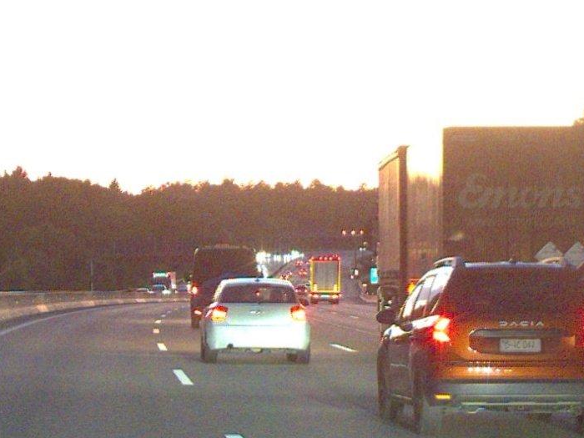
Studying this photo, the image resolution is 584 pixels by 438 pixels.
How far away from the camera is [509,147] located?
4643 centimetres

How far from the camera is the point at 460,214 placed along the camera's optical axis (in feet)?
160

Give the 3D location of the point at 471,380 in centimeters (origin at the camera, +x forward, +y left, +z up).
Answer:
(2496, -156, -140)

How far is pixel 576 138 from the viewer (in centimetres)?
4644

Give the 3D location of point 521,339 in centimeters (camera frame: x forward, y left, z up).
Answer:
(2469, -196, -103)

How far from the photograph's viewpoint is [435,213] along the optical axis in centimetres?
5511

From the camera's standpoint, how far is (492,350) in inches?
977

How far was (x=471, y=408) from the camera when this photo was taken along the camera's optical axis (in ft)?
81.2

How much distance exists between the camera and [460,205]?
4978 cm

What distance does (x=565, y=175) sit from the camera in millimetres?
46428

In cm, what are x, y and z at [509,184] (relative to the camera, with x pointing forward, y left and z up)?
(4642, -349, 54)

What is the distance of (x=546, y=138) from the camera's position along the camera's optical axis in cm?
4647
